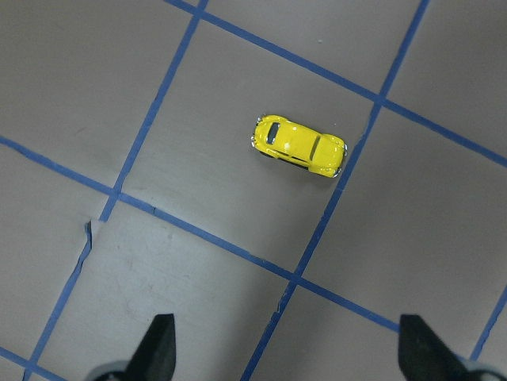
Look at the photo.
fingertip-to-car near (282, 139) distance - 276 mm
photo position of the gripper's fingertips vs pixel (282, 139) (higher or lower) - lower
